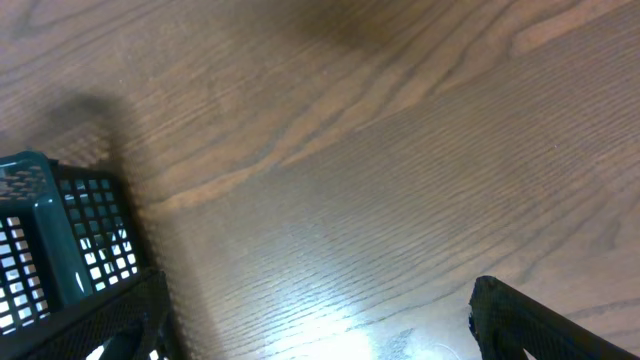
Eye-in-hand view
What's the z-distance of the spot at pixel <270, 231> from the camera? (in cm) Roughly is fine.
30
Estimate the distance between the camera and the spot at pixel <555, 105>. (in cm) Roughly is fine.
27
Checking: how far is the spot at pixel <273, 337> from my camera right now? (in cm) Roughly is fine.
30
